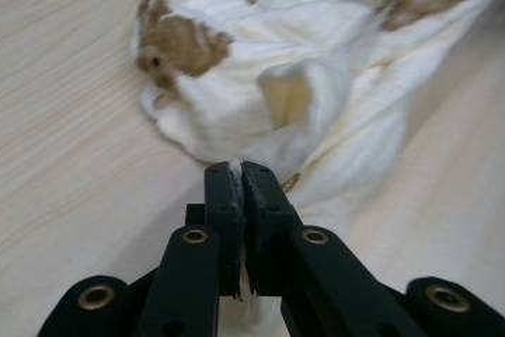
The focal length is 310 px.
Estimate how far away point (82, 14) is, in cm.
22.7
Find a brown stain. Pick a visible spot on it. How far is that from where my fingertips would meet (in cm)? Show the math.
Where the fingertips would meet: at (235, 188), depth ≈ 11.4 cm
Brown stain: at (183, 48), depth ≈ 17.1 cm
Forward = object depth - fingertip depth = 17.1 - 11.4 = 5.7 cm
Right of the fingertips ≈ -2.4 cm
Down from the fingertips ≈ -7.5 cm
Distance = √(forward² + right² + down²) = √(5.7² + (-2.4)² + (-7.5)²) = 9.7 cm
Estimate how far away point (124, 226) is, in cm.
14.7
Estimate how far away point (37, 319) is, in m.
0.127
